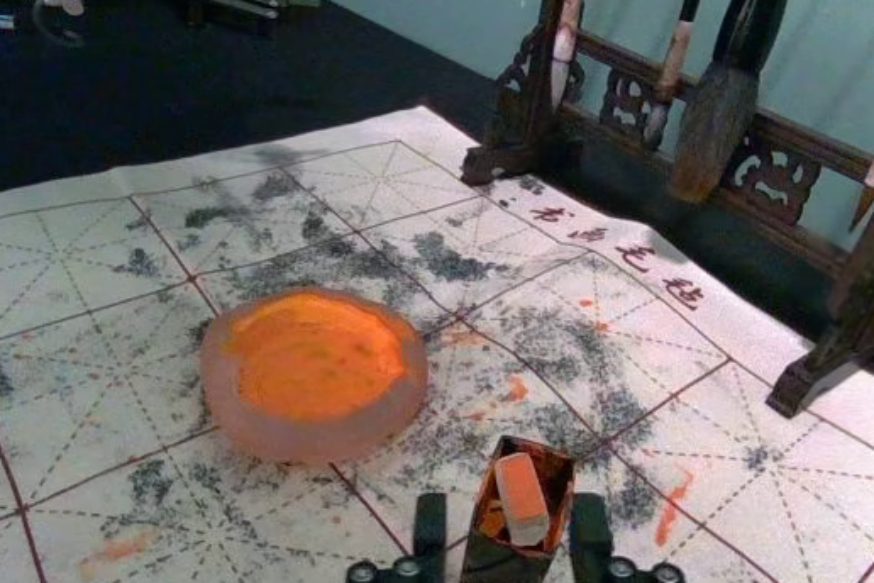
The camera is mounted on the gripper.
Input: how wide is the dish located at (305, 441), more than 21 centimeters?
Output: no
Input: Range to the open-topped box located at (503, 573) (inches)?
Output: Somewhere near 8.1 inches.
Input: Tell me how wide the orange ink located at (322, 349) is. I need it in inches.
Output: Something like 2.7 inches.
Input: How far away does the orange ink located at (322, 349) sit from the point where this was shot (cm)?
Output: Somewhere near 29.2 centimeters.
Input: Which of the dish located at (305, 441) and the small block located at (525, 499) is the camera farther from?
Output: Probably the dish.
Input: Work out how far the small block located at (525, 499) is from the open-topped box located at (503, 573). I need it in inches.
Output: About 1.2 inches.
